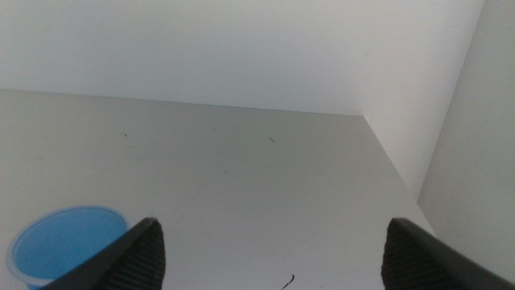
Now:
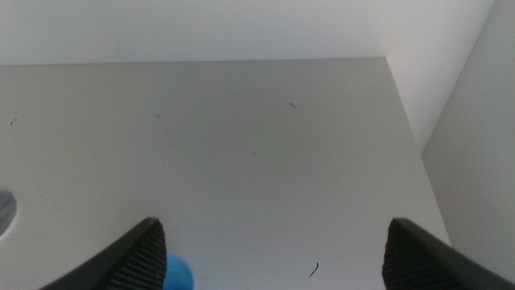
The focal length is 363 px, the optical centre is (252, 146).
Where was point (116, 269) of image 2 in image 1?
on the gripper
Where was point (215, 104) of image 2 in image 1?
[189, 132]
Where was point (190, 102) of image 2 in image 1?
[163, 129]
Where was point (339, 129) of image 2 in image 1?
[319, 161]
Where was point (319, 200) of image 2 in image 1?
[296, 215]
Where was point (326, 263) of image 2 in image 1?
[304, 276]
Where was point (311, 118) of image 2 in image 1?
[291, 150]
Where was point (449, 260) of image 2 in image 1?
on the gripper
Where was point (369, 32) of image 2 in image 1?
[349, 89]
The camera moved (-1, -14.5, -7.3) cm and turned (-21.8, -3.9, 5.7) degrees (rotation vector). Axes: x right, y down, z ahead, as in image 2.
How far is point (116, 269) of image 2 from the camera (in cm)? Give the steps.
Match in image 1: it moves with the camera, so can't triangulate
Estimated depth ≈ 8.3 cm
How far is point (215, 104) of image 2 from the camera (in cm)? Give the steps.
Match in image 1: (189, 132)
Lens distortion: small
With the camera's turn undone = (189, 132) rotated by (21.8, 3.9, -5.7) degrees = (202, -9)
Shift in y = -9 - 104 = -113 px
Pixels from centre = -9 - 146 = -155 px
Depth = (focal length · move down - pixels from centre · move ahead) / shift = (363 · (-14.5) - (-155) · (-7.3)) / (-113) = (-5263.5 - 1131.5) / (-113) = -6395 / (-113) = 56.6 cm
